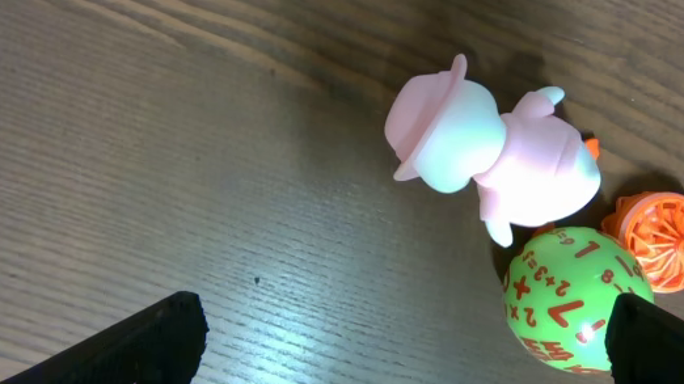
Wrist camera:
In a sideways sweep starting at the far left edge of the camera view, does the gripper line up with the small orange toy at (659,223) before or after its current spot? Answer: After.
Measuring each object's horizontal distance from the right edge of the image, which is farther, the small orange toy at (659,223) or the pink toy at (457,143)? Answer: The pink toy.
